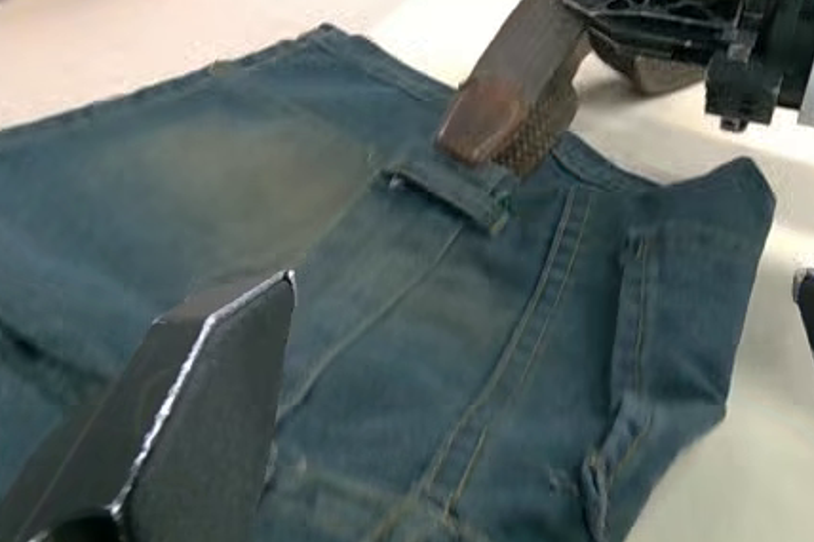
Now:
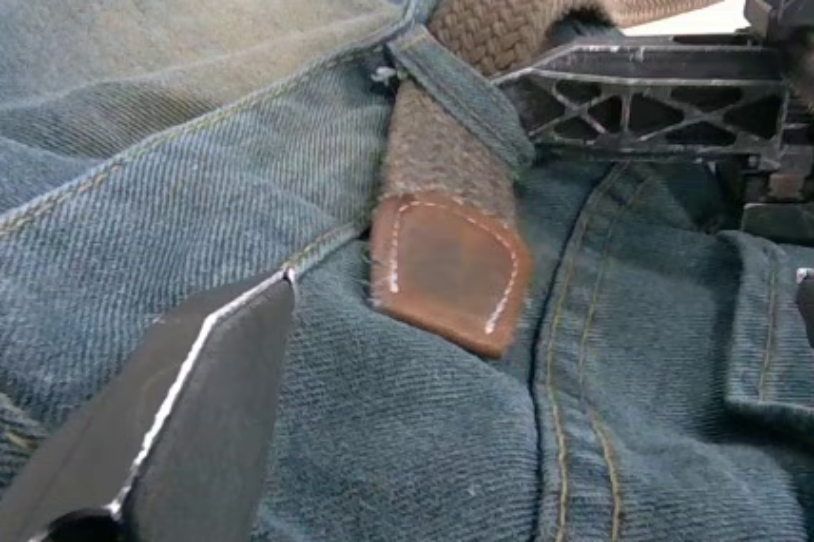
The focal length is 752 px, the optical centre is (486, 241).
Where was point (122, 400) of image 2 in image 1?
on the gripper
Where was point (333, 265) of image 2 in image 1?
[355, 358]
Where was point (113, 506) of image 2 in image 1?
on the gripper
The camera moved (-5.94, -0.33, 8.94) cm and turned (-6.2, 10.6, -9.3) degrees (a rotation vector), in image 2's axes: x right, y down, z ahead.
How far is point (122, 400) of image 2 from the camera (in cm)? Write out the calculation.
In image 1: it moves with the camera, so can't triangulate
Depth ≈ 6.6 cm
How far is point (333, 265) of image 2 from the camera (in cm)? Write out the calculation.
In image 1: (355, 358)
Lens distortion: small
Corrected for the turn = (355, 358) rotated by (6.2, -10.6, 9.3) degrees = (196, 245)
Shift in x = 196 - 333 = -137 px
Pixels from centre = 196 - 486 = -290 px
Depth = (focal length · move right - pixels from centre · move ahead) / shift = (752 · (-5.94) - (-290) · 8.94) / (-137) = (-4466.88 - (-2592.6)) / (-137) = -1874.28 / (-137) = 13.7 cm
